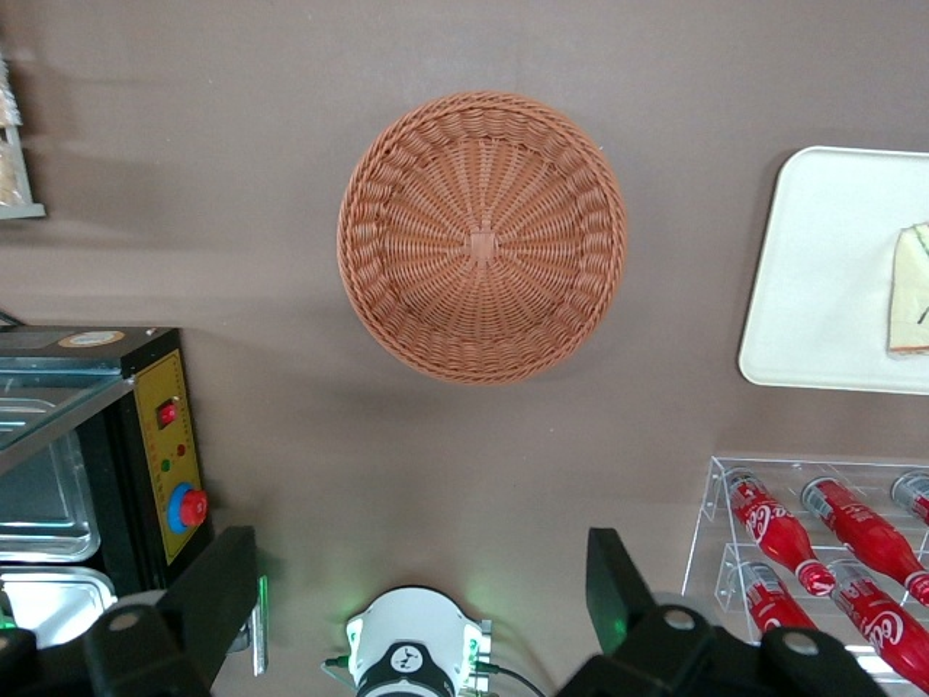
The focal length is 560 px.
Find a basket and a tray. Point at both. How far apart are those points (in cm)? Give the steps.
Basket: at (482, 218), depth ≈ 60.4 cm
Tray: at (844, 204), depth ≈ 60.3 cm
Difference across the image ≈ 39.0 cm
Depth difference = 60.4 - 60.3 = 0.1 cm
Total distance = √(difference across the image² + depth difference²) = √(39.0² + 0.1²) = 39.0 cm
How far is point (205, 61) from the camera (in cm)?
57.2
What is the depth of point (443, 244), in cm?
61.3
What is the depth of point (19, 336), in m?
0.625
